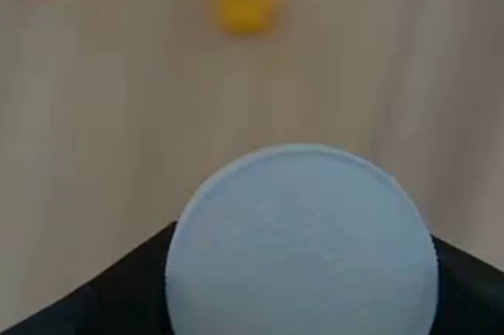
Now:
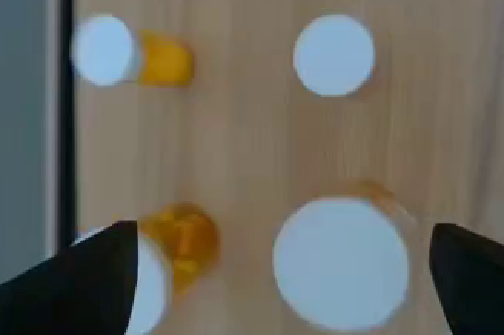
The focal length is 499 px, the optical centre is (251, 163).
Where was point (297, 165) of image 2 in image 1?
[144, 120]
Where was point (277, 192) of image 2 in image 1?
[112, 152]
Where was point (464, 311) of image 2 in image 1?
on the gripper
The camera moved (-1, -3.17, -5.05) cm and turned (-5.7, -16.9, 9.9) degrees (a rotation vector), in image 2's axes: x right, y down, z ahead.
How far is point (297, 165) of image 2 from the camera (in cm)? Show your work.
Match in image 1: (144, 120)
Lens distortion: small
Corrected for the turn = (144, 120) rotated by (5.7, 16.9, -9.9) degrees = (282, 77)
Parallax in y = 77 - 165 = -88 px
Pixels from centre = 77 - 163 = -86 px
Depth = (focal length * move down - pixels from centre * move ahead) / parallax = (499 * (-3.17) - (-86) * (-5.05)) / (-88) = (-1581.83 - 434.3) / (-88) = -2016.13 / (-88) = 22.9 cm
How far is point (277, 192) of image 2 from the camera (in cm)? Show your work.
Match in image 1: (112, 152)
Lens distortion: small
Corrected for the turn = (112, 152) rotated by (5.7, 16.9, -9.9) degrees = (258, 114)
Parallax in y = 114 - 192 = -78 px
Pixels from centre = 114 - 163 = -49 px
Depth = (focal length * move down - pixels from centre * move ahead) / parallax = (499 * (-3.17) - (-49) * (-5.05)) / (-78) = (-1581.83 - 247.45) / (-78) = -1829.28 / (-78) = 23.5 cm
